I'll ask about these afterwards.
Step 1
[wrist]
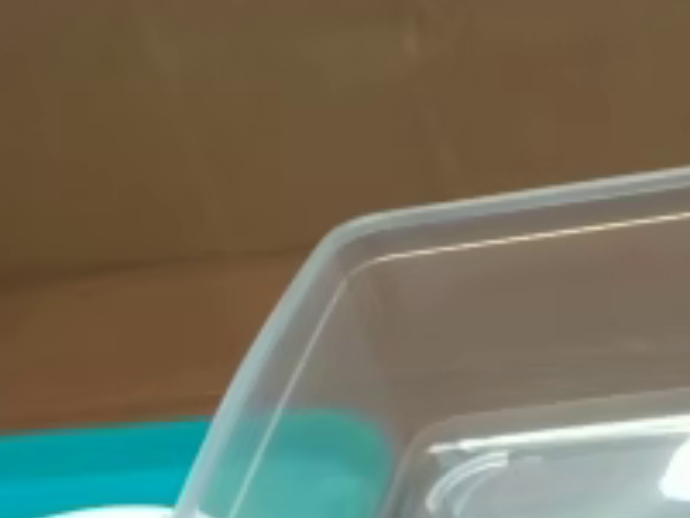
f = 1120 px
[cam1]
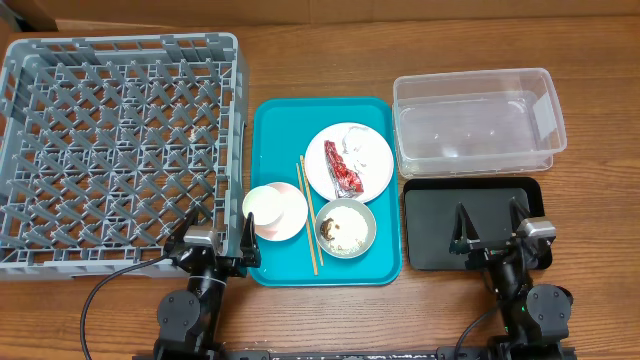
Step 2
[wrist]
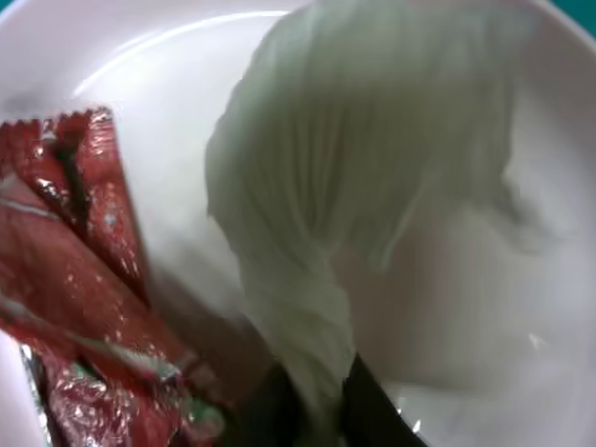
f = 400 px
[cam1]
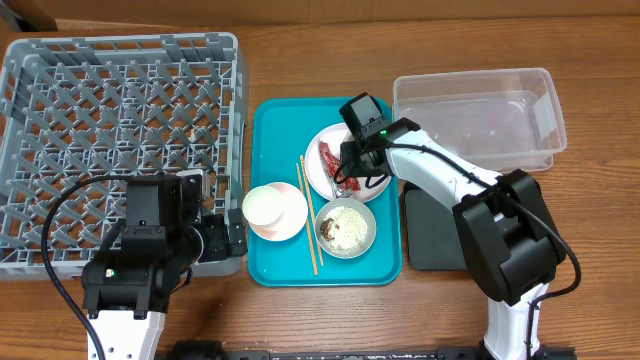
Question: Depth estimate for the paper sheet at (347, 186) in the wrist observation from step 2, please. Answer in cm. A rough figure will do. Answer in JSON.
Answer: {"estimate_cm": 9}

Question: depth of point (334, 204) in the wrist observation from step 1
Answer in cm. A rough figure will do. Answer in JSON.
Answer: {"estimate_cm": 67}

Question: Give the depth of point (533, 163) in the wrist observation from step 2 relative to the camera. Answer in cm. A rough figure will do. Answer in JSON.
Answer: {"estimate_cm": 9}

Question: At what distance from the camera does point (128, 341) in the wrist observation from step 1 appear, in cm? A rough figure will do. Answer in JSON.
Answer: {"estimate_cm": 63}

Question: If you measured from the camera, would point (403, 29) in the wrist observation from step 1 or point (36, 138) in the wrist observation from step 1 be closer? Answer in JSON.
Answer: {"estimate": "point (403, 29) in the wrist observation from step 1"}

